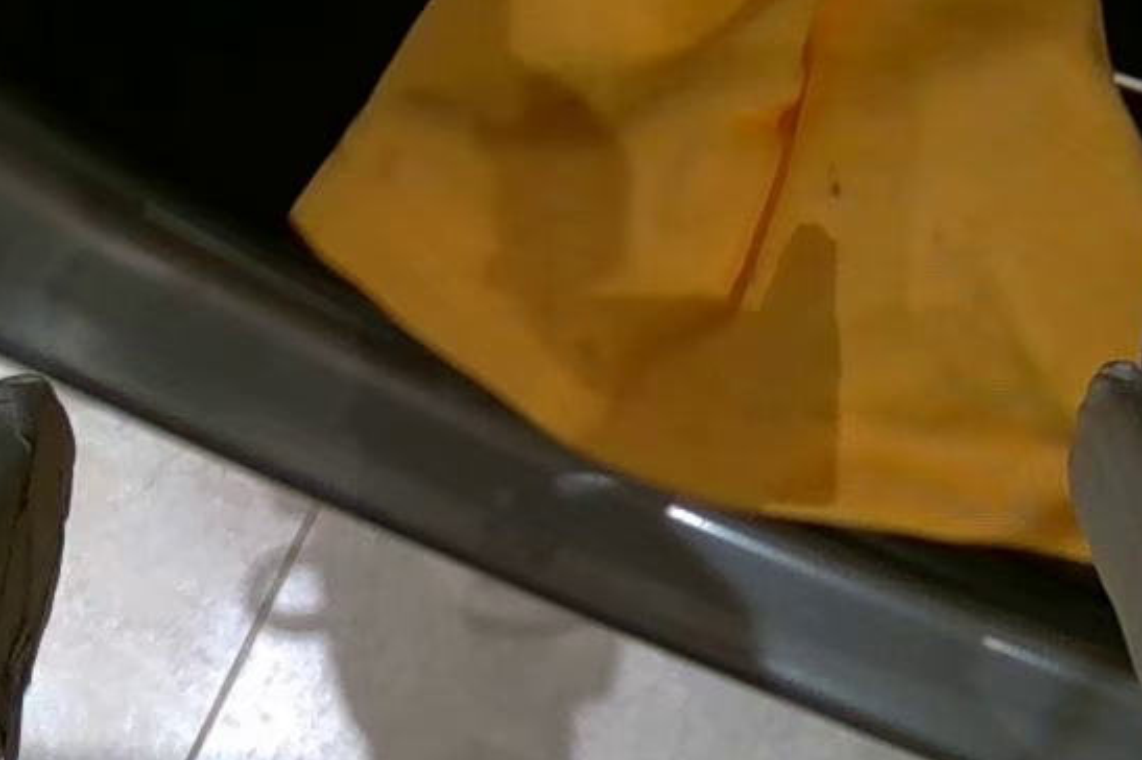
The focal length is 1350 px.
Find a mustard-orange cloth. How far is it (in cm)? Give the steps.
Pixel: (731, 186)
Endpoints: (406, 40), (1139, 149)
Apparent span = √((1139 - 406)² + (149 - 40)²) = 741 px
Actual span ≈ 11.2 cm
Depth = focal length × actual span / apparent span = 1350 × 11.2 / 741 = 20.4 cm
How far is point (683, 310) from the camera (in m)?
0.204
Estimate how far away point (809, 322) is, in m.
0.207
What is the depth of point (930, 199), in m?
0.202
